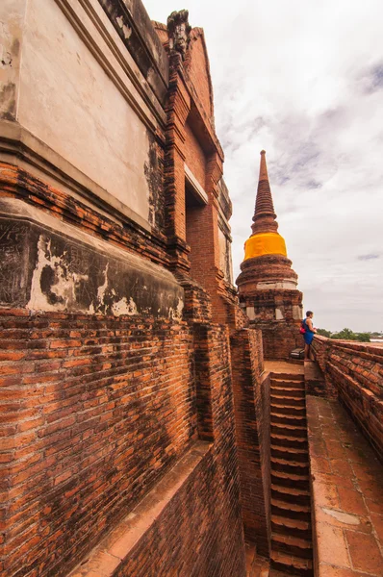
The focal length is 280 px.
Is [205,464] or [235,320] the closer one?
[205,464]

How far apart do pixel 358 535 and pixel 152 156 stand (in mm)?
4545

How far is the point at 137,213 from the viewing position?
11.4 ft

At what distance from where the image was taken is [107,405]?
6.81ft

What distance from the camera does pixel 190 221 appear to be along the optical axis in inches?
262

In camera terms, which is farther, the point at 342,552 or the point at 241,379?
the point at 241,379

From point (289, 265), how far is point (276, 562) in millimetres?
10529

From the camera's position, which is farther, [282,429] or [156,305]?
[282,429]

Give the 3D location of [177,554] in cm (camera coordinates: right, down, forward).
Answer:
(-12, 231, 245)

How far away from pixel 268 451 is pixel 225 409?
3.05 metres

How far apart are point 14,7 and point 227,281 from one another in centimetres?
658

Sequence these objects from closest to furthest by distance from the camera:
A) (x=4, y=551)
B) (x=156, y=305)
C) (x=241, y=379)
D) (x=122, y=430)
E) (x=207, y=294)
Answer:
(x=4, y=551) < (x=122, y=430) < (x=156, y=305) < (x=207, y=294) < (x=241, y=379)

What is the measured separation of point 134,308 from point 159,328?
0.47 m

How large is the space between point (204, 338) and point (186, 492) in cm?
165

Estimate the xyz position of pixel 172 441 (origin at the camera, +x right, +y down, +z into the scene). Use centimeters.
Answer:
(-20, 161, 295)

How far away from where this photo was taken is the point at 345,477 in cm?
289

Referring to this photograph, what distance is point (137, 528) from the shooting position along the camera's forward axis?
2051mm

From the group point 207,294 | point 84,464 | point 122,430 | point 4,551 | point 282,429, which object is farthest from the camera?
point 282,429

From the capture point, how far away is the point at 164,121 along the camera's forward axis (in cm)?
429

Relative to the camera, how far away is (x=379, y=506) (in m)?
2.42

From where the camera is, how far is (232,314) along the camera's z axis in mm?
5766

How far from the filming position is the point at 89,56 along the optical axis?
9.50ft

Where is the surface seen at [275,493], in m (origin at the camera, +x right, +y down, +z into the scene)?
(1.76, 4.30, 5.90)
